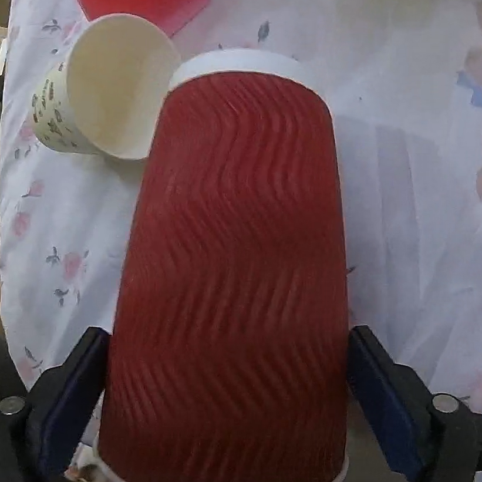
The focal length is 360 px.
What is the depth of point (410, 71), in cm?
10.9
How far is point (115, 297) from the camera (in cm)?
19.6
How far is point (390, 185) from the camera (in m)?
0.116
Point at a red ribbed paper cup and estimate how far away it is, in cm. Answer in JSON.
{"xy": [230, 280], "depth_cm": 8.4}
